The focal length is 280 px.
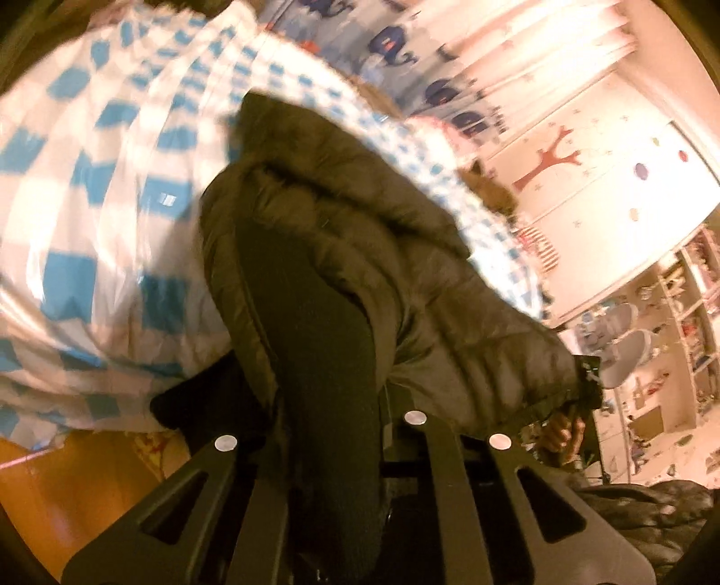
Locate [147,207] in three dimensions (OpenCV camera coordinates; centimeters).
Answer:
(-18.6, -7.5, 18.6)

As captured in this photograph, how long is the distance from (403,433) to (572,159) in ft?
7.022

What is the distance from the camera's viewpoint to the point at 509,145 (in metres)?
1.661

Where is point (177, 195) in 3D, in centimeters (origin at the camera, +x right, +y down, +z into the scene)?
(-17.6, -9.4, 21.9)

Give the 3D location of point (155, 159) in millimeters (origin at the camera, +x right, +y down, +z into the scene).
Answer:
(-217, -143, 215)

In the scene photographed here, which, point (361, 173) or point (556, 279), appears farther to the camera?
point (556, 279)

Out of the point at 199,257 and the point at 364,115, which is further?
the point at 364,115

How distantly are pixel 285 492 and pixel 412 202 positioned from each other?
0.393 meters

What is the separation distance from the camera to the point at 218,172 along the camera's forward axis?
28.1cm

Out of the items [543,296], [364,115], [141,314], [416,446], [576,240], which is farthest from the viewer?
[576,240]

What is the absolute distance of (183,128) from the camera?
0.269 meters

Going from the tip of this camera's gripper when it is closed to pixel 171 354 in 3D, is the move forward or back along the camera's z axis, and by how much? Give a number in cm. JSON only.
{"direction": "forward", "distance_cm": 5.9}

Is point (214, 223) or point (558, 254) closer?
point (214, 223)

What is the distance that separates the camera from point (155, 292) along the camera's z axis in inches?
7.12

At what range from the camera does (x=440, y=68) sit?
1033 millimetres

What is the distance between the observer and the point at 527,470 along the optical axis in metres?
0.053

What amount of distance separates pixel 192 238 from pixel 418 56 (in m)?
1.386

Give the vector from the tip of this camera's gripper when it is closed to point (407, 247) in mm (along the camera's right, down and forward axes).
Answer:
(69, -97, 251)

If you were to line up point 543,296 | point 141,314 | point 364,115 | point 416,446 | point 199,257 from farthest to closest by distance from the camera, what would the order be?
1. point 543,296
2. point 364,115
3. point 199,257
4. point 141,314
5. point 416,446

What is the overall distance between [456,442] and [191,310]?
218mm

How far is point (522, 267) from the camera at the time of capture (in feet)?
3.561

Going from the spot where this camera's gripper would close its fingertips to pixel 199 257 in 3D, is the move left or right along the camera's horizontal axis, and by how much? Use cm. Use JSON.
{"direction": "left", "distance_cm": 14.0}

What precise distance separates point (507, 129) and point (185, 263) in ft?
6.912

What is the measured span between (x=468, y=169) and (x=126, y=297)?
1.810m

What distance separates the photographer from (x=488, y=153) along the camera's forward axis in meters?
1.737

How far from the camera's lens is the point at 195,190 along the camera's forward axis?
0.240m

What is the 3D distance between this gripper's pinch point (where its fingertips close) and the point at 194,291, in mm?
162
